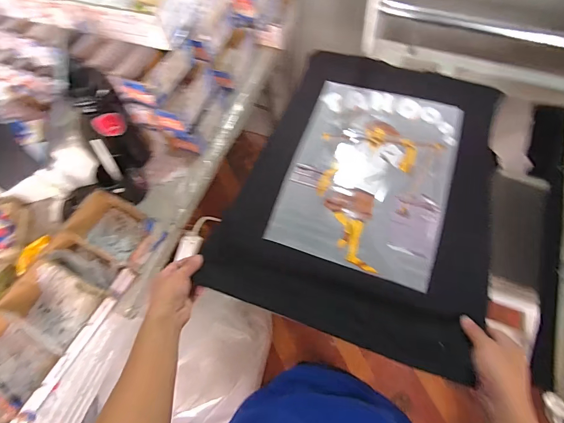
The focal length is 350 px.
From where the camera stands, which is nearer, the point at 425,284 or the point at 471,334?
the point at 471,334

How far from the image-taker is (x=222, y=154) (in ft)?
2.908

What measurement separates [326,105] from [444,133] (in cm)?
24.4

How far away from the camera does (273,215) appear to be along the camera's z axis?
64.4 centimetres

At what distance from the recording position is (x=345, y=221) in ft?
2.032

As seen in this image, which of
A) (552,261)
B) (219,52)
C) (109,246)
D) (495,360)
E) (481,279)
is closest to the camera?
(495,360)

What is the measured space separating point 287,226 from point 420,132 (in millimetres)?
329

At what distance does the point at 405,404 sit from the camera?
1289 mm

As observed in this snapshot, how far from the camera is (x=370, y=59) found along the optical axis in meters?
0.784

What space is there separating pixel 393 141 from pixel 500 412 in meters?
0.465

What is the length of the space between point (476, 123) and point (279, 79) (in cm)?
73.0

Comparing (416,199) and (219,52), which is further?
(219,52)

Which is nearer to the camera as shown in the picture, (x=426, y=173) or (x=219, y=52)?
(x=426, y=173)

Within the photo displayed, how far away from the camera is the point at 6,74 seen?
88.8 cm

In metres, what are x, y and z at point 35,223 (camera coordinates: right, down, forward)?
(-0.572, 0.027, 0.835)

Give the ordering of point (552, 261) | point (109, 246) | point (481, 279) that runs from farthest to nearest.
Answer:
point (109, 246) → point (552, 261) → point (481, 279)

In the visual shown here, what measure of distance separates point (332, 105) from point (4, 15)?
0.730 metres

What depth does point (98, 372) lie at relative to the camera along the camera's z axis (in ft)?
2.297

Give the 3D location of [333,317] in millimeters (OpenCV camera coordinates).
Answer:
(91, 185, 617)

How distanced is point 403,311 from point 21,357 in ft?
2.341

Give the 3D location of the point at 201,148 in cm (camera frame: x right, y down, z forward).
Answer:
(-19.7, -15.7, 86.5)

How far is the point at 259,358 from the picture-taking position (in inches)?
43.48

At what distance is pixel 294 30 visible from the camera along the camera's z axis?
101.9 cm
